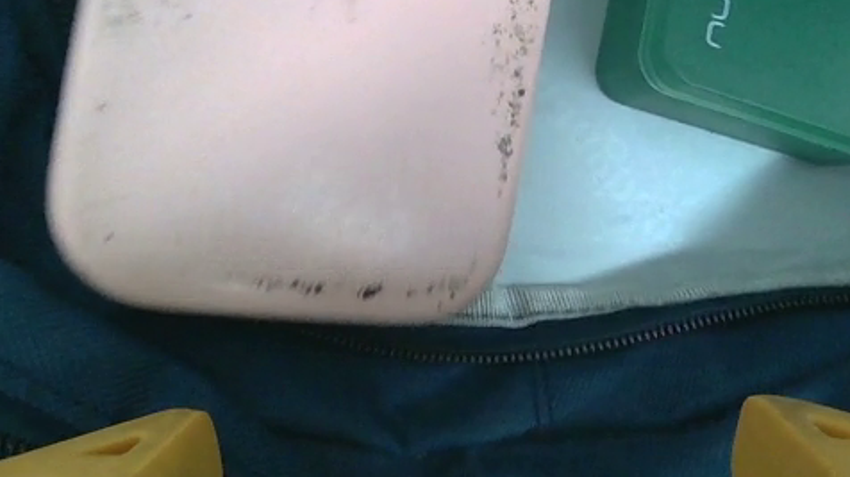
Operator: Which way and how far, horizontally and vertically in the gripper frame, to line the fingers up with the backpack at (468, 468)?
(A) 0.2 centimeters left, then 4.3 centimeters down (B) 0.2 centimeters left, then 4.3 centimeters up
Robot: (A)
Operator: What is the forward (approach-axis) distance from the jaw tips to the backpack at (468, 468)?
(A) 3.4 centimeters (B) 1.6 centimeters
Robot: (A)
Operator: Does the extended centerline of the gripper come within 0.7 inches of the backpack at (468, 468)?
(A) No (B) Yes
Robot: (A)
